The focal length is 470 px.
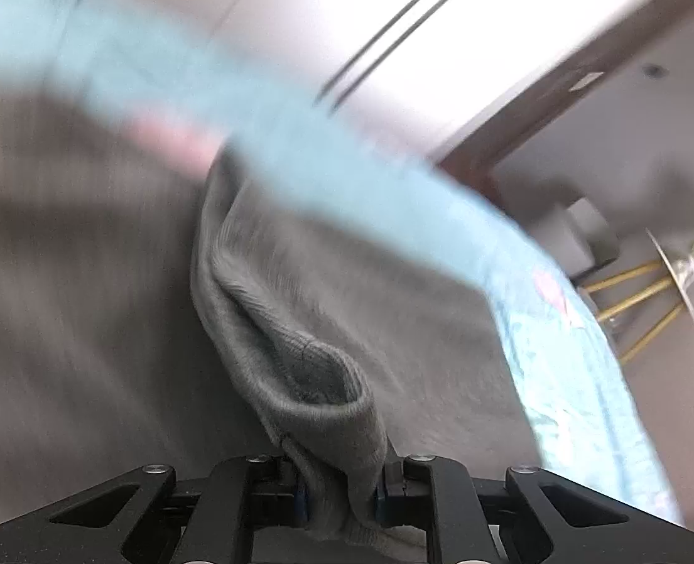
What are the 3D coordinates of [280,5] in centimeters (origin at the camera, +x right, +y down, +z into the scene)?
(-15.8, -68.5, 101.1)

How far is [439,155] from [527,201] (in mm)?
1066

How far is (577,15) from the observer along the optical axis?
1120mm

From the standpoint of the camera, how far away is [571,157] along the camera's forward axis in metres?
2.208

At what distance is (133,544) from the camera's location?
6.4cm

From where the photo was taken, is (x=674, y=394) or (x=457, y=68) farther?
(x=674, y=394)

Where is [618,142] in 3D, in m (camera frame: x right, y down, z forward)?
(1.378, -0.741, 2.052)

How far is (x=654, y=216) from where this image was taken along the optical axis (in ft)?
6.343

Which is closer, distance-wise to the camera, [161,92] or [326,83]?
[161,92]

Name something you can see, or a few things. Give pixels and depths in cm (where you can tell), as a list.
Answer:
- pants [328, 399]
- gold-legged side table [674, 286]: 173.9 cm
- light blue bedsheet [272, 122]

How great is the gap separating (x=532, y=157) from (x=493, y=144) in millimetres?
225

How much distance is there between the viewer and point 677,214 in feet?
6.090

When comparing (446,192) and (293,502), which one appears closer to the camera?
(293,502)

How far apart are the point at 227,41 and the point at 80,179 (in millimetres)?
1029

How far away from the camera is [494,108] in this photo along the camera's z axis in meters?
1.403

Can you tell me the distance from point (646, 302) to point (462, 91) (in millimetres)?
1305

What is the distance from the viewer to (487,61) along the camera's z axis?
1.242 m

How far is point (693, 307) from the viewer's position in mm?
1698
